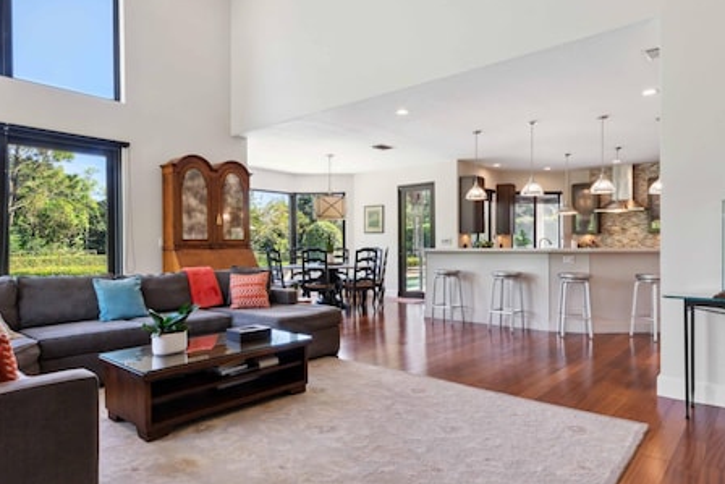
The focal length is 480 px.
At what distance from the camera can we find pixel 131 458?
2.41m

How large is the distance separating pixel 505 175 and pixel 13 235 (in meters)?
8.88

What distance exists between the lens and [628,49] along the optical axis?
13.3 feet

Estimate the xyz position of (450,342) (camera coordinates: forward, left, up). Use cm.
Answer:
(532, -96, -111)

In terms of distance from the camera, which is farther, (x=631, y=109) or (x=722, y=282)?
(x=631, y=109)

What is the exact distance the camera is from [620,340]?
538 cm

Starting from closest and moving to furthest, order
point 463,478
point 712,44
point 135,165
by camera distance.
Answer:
point 463,478 → point 712,44 → point 135,165

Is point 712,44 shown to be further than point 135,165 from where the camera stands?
No

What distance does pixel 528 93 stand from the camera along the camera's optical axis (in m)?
5.17

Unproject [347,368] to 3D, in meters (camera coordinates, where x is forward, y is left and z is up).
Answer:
(4.17, 0.14, -1.10)

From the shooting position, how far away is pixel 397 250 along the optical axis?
9.95 m

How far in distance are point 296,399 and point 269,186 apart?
23.8ft

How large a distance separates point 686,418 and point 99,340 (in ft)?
13.4

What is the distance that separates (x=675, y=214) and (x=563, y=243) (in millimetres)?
7480

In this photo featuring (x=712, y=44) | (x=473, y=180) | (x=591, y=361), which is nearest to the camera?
(x=712, y=44)

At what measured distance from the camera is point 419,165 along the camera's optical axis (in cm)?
964

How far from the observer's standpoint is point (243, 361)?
3198 millimetres

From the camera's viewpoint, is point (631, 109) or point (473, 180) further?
point (473, 180)

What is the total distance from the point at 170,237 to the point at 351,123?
2737 millimetres

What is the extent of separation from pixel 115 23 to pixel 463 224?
20.9 feet

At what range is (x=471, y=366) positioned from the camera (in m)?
4.29

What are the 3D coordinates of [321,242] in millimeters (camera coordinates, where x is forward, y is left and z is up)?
(10464, 920, -6)

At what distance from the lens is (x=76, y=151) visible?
5370 millimetres
